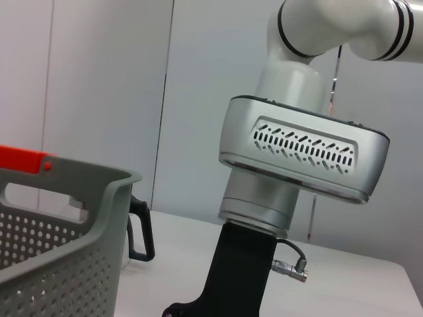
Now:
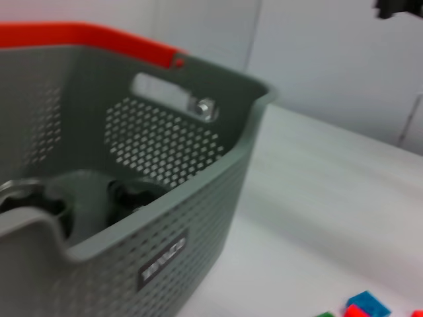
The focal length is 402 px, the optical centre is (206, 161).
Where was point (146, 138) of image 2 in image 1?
[16, 254]
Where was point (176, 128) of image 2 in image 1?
[47, 237]
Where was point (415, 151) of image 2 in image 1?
[326, 250]
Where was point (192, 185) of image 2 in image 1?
[11, 270]
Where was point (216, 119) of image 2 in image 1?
[87, 219]
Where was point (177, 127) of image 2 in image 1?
[48, 235]
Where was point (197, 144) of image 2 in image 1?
hidden
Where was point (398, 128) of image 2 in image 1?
[305, 229]
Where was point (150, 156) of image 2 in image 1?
hidden
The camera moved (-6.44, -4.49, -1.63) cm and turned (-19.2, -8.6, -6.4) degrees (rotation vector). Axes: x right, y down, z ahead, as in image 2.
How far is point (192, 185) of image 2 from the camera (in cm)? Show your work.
Match in image 1: (11, 270)
Lens distortion: small
Corrected for the turn = (11, 270) rotated by (19.2, 8.6, 6.4) degrees = (82, 113)
Shift in x = 82 - 192 = -110 px
Pixels from centre = 82 - 206 = -124 px
Depth = (focal length * move right - pixels from centre * move ahead) / shift = (402 * (-6.44) - (-124) * (-1.63)) / (-110) = (-2588.88 - 202.12) / (-110) = -2791 / (-110) = 25.4 cm
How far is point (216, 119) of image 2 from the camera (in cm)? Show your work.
Match in image 1: (87, 219)
Lens distortion: small
Corrected for the turn = (87, 219) rotated by (19.2, 8.6, 6.4) degrees = (152, 73)
Shift in x = 152 - 216 = -64 px
Pixels from centre = 152 - 206 = -54 px
Depth = (focal length * move right - pixels from centre * move ahead) / shift = (402 * (-6.44) - (-54) * (-1.63)) / (-64) = (-2588.88 - 88.02) / (-64) = -2676.9 / (-64) = 41.8 cm
